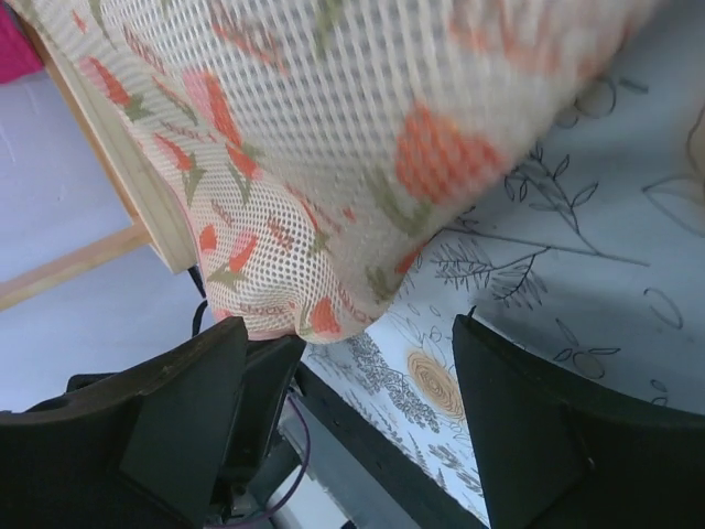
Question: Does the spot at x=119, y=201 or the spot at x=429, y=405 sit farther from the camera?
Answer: The spot at x=119, y=201.

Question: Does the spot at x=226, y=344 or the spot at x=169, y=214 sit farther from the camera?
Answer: The spot at x=169, y=214.

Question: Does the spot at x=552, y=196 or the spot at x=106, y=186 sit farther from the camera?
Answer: The spot at x=106, y=186.

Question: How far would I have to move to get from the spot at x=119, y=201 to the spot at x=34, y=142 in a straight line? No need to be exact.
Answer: 5 inches.

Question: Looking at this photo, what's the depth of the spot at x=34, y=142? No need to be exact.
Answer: 24 inches.

